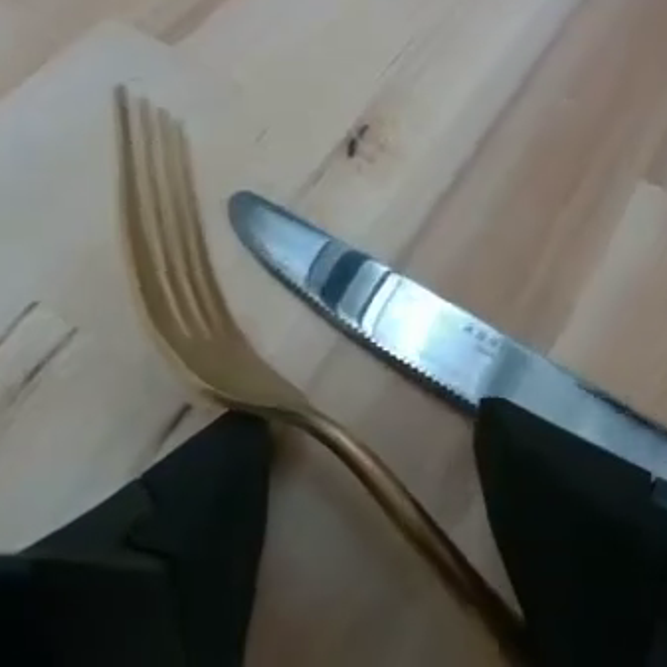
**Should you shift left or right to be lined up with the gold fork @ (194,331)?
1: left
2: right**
1

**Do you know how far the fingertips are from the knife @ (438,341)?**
1.9 centimeters.

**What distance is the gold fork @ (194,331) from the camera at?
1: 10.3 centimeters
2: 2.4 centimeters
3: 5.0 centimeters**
1

